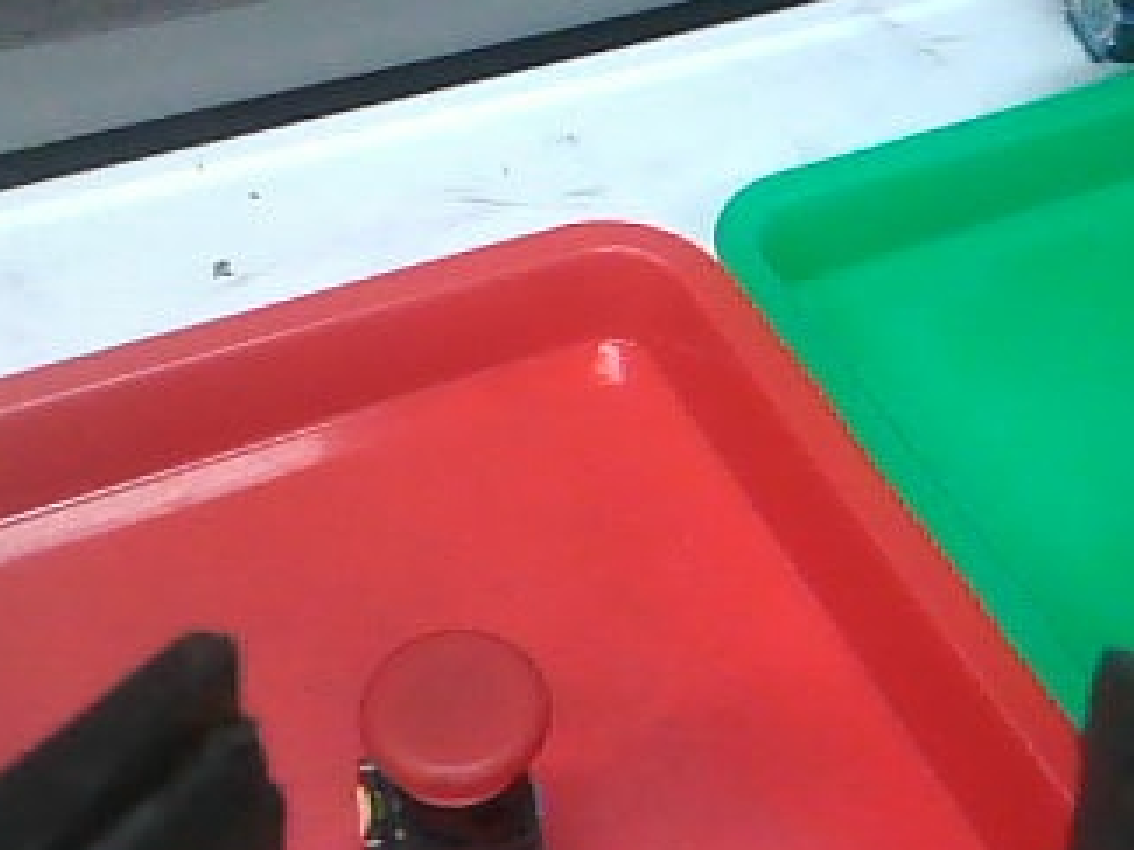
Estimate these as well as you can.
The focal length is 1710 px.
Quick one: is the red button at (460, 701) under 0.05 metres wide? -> Yes
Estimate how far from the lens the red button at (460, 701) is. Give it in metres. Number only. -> 0.344
